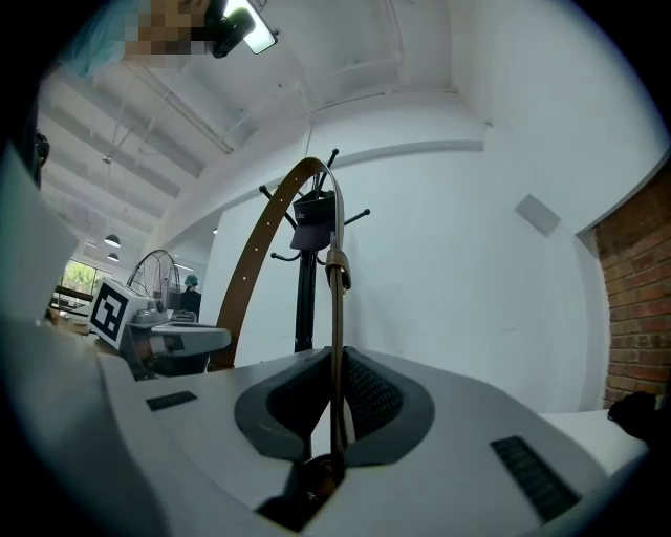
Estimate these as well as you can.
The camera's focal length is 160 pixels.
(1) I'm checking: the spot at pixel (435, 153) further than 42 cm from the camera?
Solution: Yes.
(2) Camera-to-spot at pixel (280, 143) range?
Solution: 136.9 cm.
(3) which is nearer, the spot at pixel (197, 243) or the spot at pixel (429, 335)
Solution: The spot at pixel (429, 335).
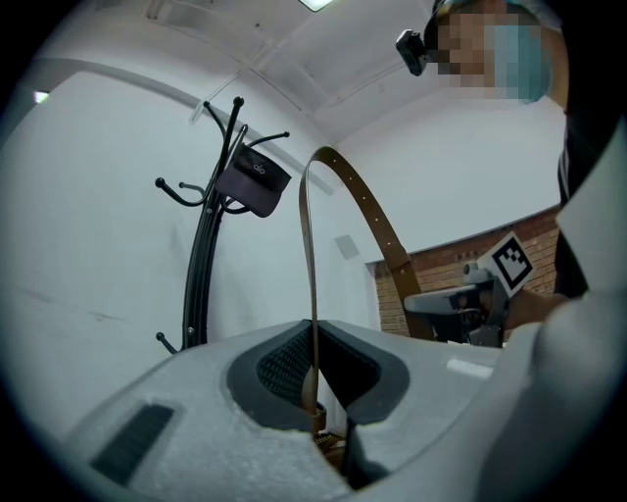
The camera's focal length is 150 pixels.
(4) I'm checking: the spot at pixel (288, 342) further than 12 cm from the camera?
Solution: No.
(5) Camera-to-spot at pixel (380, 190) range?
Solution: 135.4 cm.
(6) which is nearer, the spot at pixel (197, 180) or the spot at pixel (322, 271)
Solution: The spot at pixel (197, 180).
